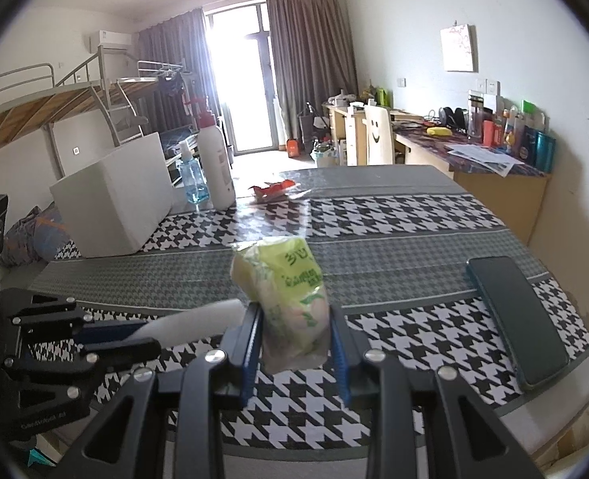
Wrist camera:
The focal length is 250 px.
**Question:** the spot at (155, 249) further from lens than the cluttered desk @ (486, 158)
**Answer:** nope

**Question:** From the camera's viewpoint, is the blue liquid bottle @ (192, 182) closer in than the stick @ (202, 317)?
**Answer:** nope

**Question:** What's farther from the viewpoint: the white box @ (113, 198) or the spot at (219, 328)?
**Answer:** the white box @ (113, 198)

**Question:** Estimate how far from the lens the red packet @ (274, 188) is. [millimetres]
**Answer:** 406 mm

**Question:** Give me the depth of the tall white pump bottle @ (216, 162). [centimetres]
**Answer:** 37.0 cm

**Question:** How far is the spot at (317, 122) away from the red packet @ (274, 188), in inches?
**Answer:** 113.1 in

